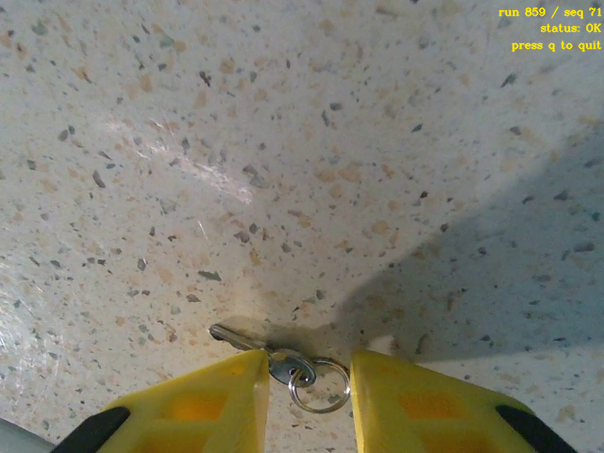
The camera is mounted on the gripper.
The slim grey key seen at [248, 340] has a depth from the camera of 10 cm.
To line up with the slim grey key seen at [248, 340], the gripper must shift left.
